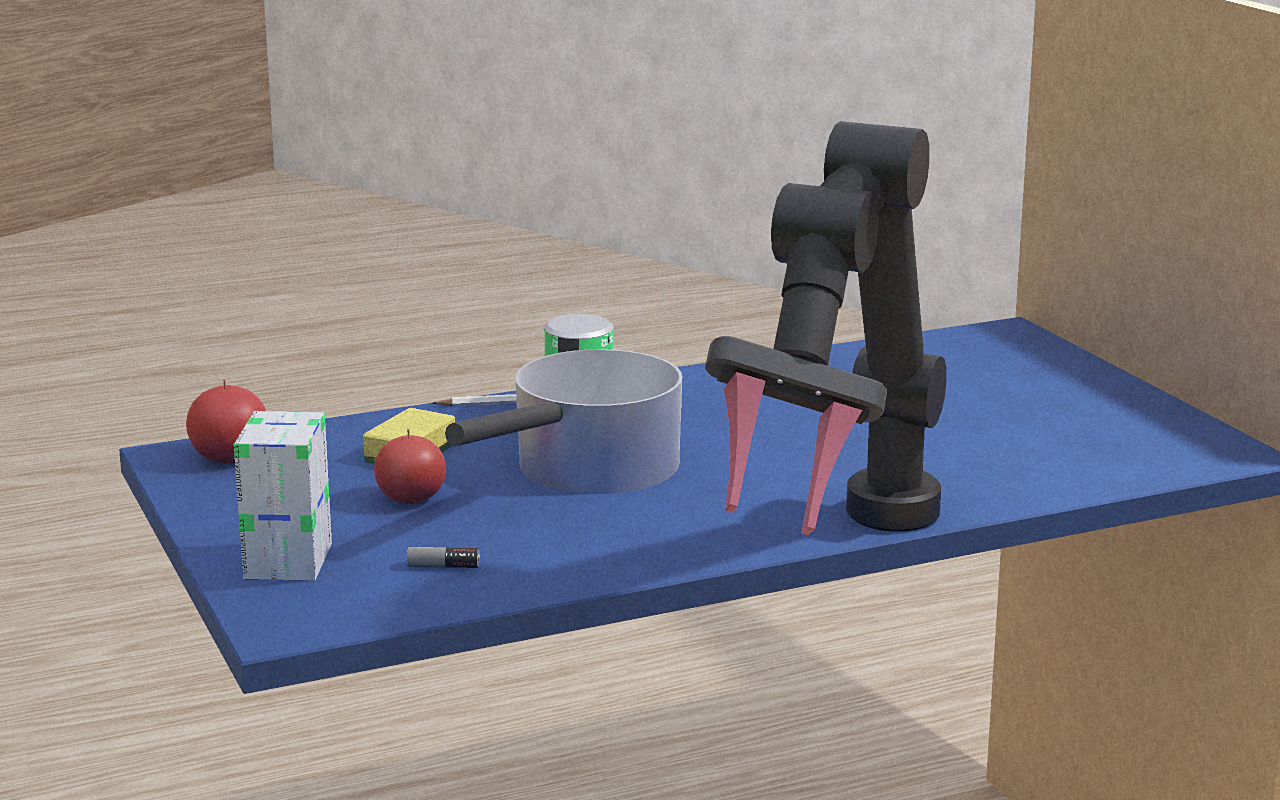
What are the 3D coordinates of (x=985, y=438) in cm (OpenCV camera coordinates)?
(36.7, 4.1, 229.9)

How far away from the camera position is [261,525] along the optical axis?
1.950 meters

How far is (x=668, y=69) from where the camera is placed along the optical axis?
5.032 m

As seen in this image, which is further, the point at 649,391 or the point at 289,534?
the point at 649,391

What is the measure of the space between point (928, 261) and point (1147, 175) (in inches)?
90.49

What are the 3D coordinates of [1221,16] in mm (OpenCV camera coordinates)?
(605, -399, 2253)

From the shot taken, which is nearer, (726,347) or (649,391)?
(726,347)

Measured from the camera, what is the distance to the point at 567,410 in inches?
83.83

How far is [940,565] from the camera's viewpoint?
11.726ft

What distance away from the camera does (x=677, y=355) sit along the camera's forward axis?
456.3 cm

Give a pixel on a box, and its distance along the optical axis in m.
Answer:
(283, 495), 1.938 m

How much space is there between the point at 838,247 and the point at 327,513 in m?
0.549

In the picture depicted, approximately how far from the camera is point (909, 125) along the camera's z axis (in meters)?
4.642

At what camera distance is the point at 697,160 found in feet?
16.568

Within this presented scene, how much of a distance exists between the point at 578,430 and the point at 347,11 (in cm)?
376.9

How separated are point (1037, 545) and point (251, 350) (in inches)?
90.87

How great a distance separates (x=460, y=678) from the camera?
3.201 meters

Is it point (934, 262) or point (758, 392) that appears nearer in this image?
point (758, 392)
